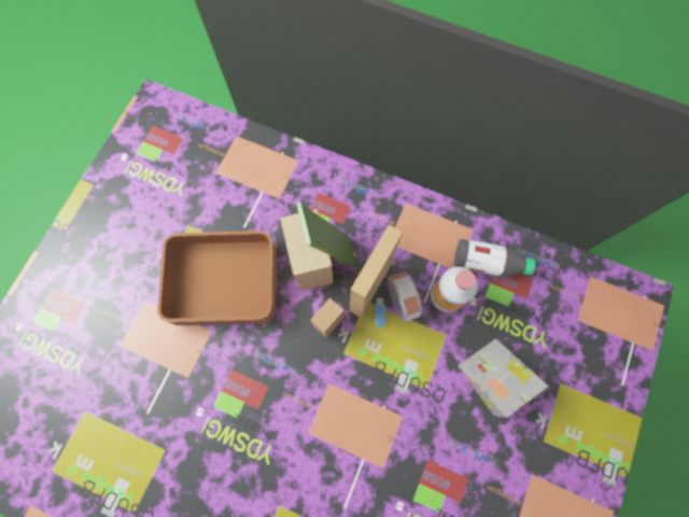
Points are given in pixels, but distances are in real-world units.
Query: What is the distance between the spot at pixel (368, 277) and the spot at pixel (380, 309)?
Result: 7.4 in
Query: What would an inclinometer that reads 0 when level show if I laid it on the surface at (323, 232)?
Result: 70 deg
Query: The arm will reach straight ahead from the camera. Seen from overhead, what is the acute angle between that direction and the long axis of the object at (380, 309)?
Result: 1 deg
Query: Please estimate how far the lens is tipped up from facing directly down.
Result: 16 deg
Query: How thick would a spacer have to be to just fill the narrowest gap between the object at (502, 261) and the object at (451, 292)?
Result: 0.8 in
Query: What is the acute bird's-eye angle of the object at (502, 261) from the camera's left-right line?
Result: 11 deg
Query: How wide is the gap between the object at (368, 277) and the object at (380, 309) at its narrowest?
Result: 0.3 in
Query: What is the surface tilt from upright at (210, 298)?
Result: 90 deg
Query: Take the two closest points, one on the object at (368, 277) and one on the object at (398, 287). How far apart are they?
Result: 0.4 in
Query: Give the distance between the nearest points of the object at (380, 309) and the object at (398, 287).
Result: 0.6 in
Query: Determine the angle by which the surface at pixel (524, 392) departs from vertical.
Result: 55 deg
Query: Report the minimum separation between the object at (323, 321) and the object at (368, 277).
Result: 0.6 in
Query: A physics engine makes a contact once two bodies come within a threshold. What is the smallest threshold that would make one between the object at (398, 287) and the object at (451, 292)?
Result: 1.5 in
